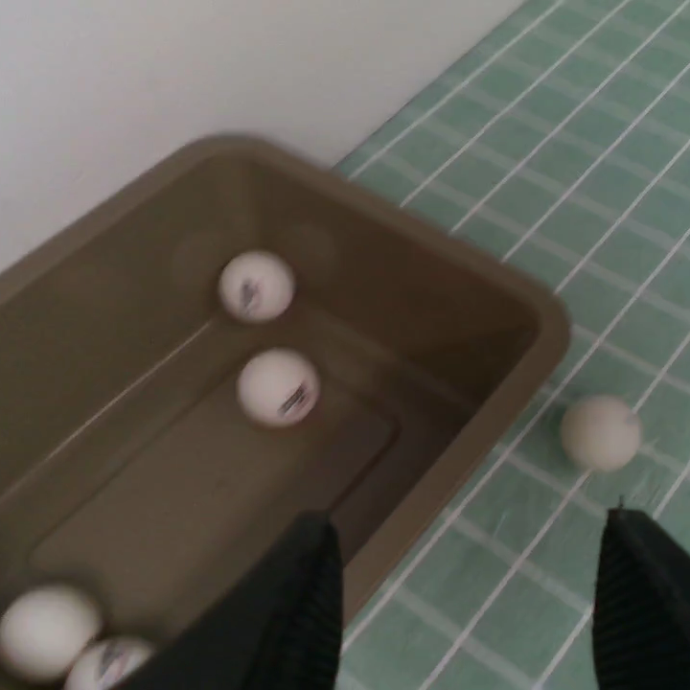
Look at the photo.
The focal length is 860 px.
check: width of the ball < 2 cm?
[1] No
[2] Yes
[1]

